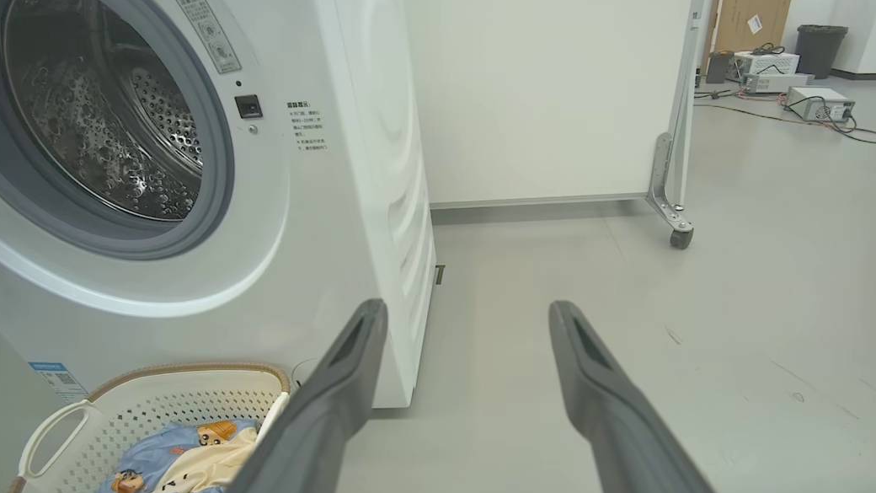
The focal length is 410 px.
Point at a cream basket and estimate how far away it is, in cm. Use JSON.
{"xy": [132, 392], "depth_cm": 51.5}
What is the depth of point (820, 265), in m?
0.816
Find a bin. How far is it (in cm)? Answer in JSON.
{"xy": [819, 47], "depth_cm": 214.6}
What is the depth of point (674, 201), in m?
1.027
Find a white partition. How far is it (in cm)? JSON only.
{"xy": [554, 81], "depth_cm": 87.3}
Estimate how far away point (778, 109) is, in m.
1.793
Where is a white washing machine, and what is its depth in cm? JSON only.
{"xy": [352, 182], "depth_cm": 39.6}
